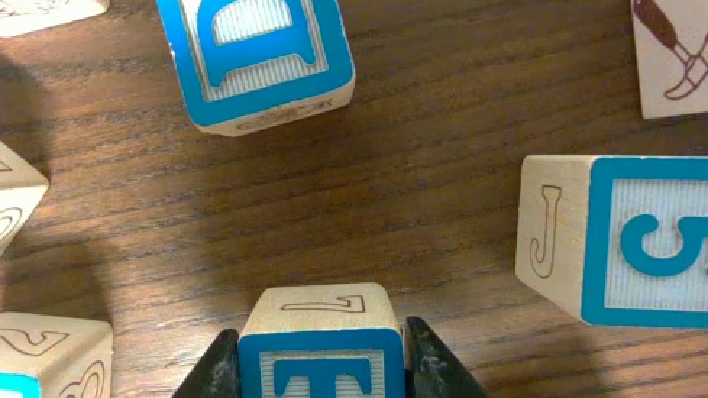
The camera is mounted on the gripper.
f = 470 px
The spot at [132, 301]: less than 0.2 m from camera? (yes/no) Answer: yes
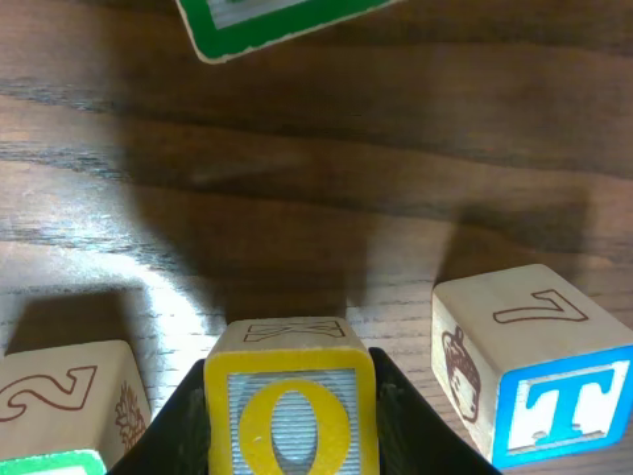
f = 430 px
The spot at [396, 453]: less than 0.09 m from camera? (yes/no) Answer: yes
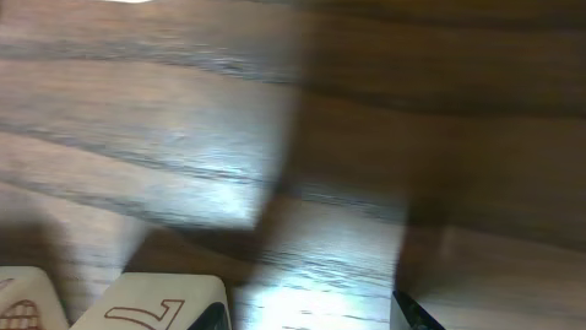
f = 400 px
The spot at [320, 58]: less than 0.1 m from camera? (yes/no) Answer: yes
